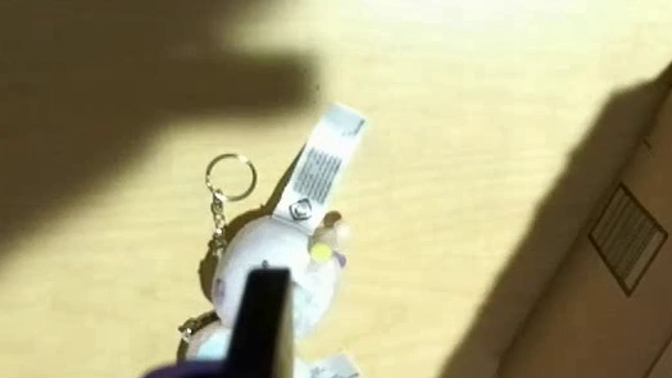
i need the depth for the paper tag at pixel column 326, row 156
Answer: 53.0 centimetres.
Find the depth of the spot at column 337, row 226.
Answer: 54.1 centimetres.
Tell me if the spot at column 108, row 223 is nearer to the camera than 100 centimetres.
Answer: Yes.
what depth is the spot at column 566, row 223 at
Answer: 55.9 centimetres.
How far back from the lens is the spot at column 476, row 274?
Answer: 56.8 centimetres.
